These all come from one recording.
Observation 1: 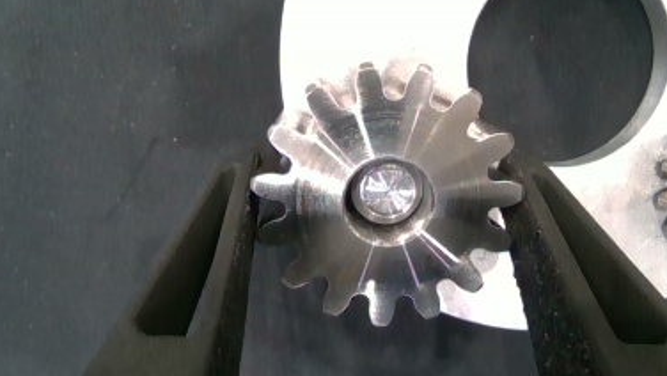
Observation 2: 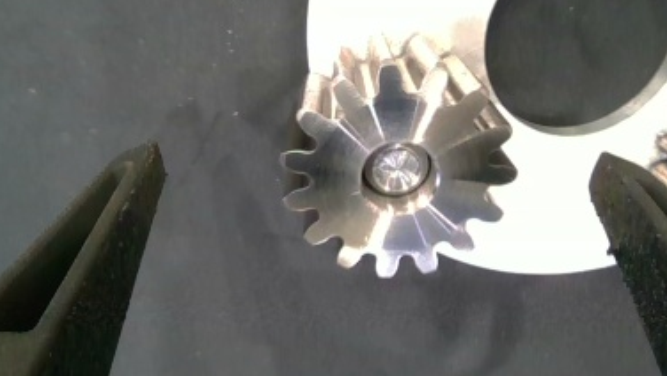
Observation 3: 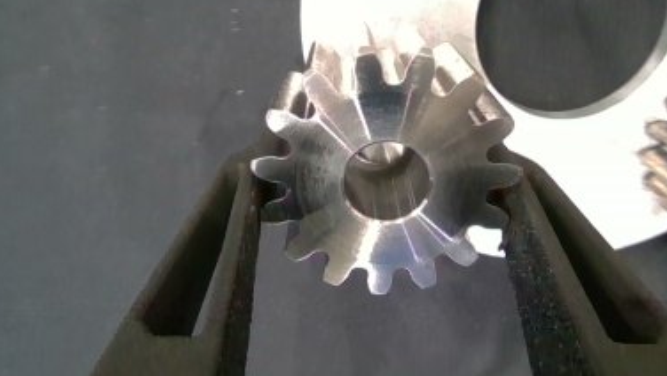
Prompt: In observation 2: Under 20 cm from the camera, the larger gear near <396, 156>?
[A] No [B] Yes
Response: B

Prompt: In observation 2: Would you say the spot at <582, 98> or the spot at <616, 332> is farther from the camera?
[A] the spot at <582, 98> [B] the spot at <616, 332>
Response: B

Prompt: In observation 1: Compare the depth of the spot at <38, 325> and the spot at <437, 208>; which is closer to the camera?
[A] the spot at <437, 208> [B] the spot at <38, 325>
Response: A

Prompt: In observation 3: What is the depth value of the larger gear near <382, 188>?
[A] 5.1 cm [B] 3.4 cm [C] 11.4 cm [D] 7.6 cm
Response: C

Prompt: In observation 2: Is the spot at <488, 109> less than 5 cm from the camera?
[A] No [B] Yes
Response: A

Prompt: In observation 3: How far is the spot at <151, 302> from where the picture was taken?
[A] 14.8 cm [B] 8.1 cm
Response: B

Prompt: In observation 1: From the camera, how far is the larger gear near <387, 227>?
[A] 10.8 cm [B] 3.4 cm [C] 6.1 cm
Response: A

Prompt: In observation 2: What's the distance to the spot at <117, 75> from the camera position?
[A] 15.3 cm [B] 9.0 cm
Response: A

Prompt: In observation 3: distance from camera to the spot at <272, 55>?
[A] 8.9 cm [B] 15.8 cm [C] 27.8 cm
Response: B

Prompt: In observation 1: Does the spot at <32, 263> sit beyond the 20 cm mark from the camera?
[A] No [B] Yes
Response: A

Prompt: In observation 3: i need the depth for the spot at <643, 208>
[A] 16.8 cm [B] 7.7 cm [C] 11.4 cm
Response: A

